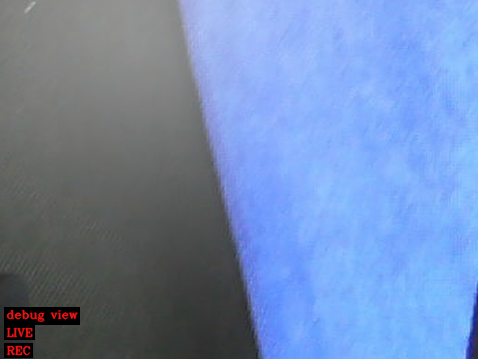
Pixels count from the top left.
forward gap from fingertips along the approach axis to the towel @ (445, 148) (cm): 15.7
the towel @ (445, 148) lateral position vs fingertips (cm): right by 8.2
